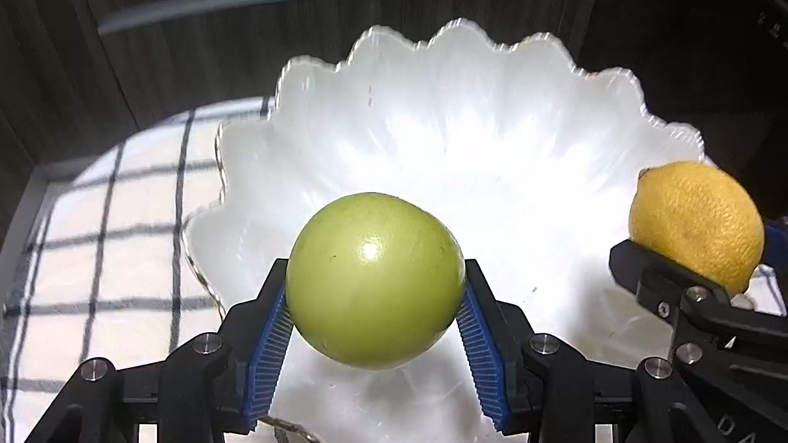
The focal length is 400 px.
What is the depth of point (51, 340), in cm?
17.2
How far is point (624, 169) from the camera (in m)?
0.23
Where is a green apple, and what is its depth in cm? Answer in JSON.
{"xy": [373, 272], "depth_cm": 8.8}
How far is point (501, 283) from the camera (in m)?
0.21
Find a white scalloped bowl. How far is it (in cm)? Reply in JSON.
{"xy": [521, 149], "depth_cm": 27.0}
